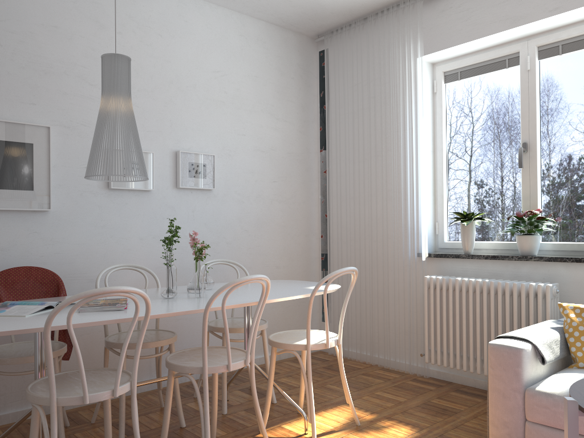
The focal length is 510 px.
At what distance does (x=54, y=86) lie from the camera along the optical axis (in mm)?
3179

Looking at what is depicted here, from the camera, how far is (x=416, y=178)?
383 centimetres

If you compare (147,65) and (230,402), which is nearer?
(230,402)

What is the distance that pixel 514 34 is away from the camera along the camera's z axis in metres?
3.47

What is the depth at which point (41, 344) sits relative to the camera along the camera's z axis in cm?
222

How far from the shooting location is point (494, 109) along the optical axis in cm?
373

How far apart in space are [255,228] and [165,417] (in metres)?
2.07

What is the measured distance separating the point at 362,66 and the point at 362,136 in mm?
578

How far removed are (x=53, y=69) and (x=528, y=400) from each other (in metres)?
3.21

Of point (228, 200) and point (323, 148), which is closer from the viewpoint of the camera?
point (228, 200)

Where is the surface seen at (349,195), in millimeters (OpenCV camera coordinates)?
(491, -278, 4330)

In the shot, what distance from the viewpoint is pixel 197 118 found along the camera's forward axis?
387cm

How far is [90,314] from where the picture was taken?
2.11 meters

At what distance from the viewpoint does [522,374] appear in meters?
2.21

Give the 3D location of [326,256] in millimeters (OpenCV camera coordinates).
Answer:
(318, 268, 4654)

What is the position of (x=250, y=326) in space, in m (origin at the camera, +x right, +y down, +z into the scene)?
(-0.25, 0.58, 2.97)

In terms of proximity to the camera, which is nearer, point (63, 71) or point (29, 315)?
point (29, 315)

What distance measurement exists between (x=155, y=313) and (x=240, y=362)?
0.47 m

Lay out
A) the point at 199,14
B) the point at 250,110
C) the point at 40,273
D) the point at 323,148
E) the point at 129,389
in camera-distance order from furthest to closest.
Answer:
1. the point at 323,148
2. the point at 250,110
3. the point at 199,14
4. the point at 40,273
5. the point at 129,389

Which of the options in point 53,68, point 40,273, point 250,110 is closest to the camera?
point 40,273

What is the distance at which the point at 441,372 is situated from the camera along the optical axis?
12.3ft

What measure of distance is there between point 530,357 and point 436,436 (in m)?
0.78

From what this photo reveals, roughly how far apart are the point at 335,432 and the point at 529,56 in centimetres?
280
